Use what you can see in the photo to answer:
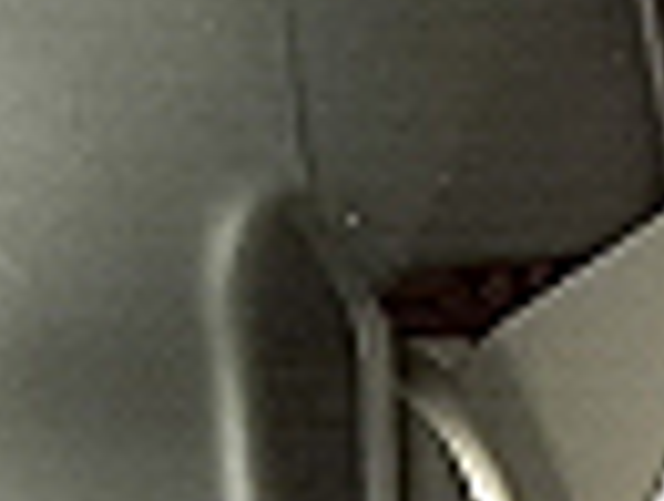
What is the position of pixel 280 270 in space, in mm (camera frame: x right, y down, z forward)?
(-17, 7, 293)

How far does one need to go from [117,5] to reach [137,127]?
0.128ft

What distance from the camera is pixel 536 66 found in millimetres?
396

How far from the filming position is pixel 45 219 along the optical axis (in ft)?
0.908

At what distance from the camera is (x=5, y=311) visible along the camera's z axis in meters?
0.270

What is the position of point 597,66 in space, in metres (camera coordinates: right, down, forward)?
(0.109, -0.076, 0.409)

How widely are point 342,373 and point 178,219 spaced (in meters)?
0.073

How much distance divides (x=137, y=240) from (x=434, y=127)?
0.139 metres

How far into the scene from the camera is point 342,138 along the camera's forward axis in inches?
13.91

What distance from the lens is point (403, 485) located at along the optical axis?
11.09 inches

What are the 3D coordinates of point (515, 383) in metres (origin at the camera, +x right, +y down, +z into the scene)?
(0.052, 0.038, 0.269)

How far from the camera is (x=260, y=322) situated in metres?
0.295

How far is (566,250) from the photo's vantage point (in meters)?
0.396

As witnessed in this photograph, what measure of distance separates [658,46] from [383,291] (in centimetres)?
16.7

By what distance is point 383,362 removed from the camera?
0.275 metres

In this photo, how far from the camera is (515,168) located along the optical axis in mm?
389

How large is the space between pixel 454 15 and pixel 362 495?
0.202m

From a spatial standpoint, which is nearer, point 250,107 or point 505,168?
point 250,107

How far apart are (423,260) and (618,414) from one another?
13.9cm

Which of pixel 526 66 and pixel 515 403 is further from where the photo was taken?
pixel 526 66

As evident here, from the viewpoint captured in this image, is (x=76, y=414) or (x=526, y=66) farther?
(x=526, y=66)
